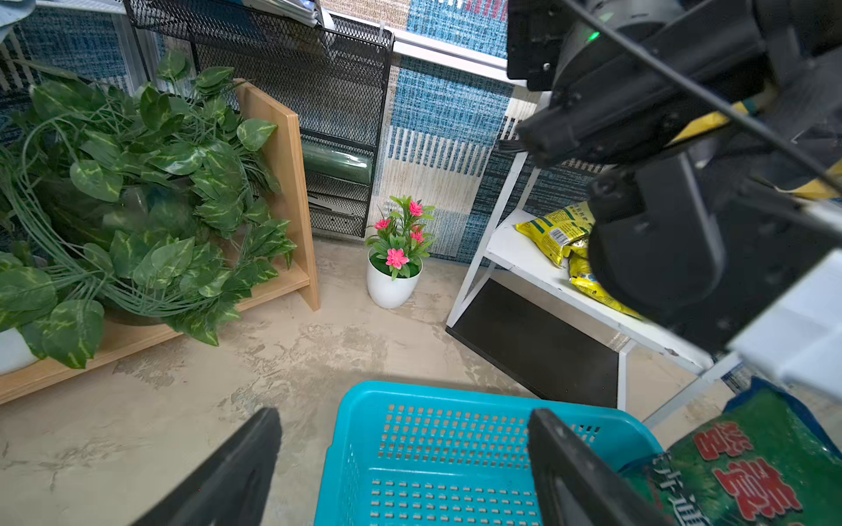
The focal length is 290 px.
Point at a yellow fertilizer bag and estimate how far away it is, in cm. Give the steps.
Location: (562, 227)
Endpoints: (537, 245), (574, 204)
Size in pixels = √((574 - 537)² + (245 - 204)²) = 55 px
Actual size ≈ 8.7 cm
Distance = focal length · actual size / size in pixels = 290 · 8.7 / 55 = 45.9 cm
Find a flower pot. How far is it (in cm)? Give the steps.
Location: (390, 293)
Endpoints: (367, 276), (414, 288)
Size in pixels = √((414 - 367)² + (288 - 276)²) = 49 px
Actual size ≈ 8.6 cm
Distance = focal length · actual size / size in pixels = 290 · 8.6 / 49 = 50.9 cm
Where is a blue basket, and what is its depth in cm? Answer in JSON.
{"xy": [428, 459], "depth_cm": 33.3}
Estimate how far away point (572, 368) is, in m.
0.513
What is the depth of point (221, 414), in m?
0.354
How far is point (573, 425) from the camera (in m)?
0.309
